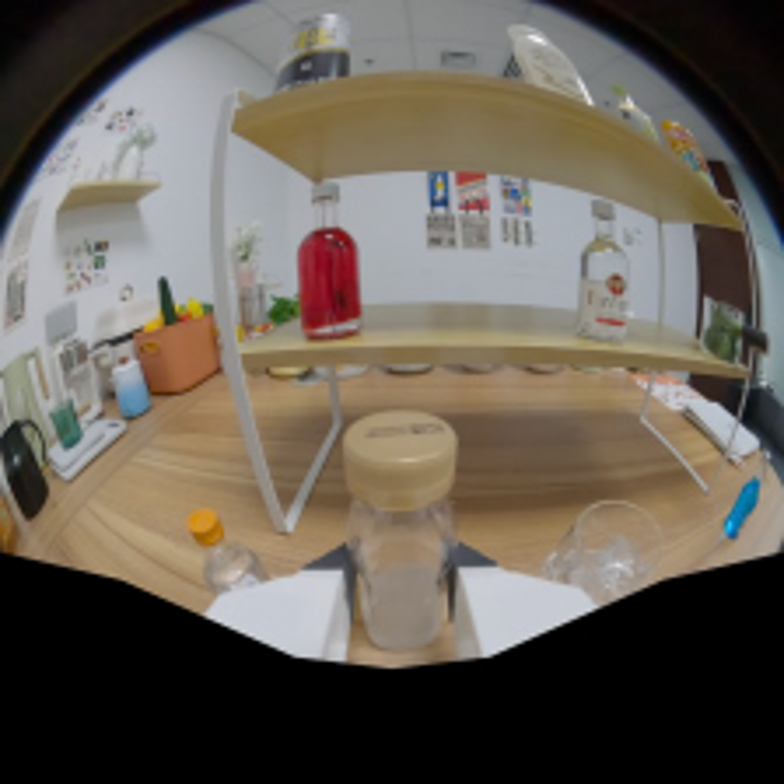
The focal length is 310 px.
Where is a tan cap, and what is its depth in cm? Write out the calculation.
Pixel: (393, 460)
Endpoints: (344, 460), (453, 460)
Apparent span = 453 - 344 = 109 px
Real span ~ 3.1 cm
Depth = focal length * real span / apparent span = 310 * 3.1 / 109 = 8.8 cm
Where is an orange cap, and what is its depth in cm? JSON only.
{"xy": [204, 526], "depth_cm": 11.6}
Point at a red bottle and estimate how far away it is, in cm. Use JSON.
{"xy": [330, 306], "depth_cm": 17.1}
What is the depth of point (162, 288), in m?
0.451
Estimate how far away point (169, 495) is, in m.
0.263
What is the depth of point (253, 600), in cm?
6.6
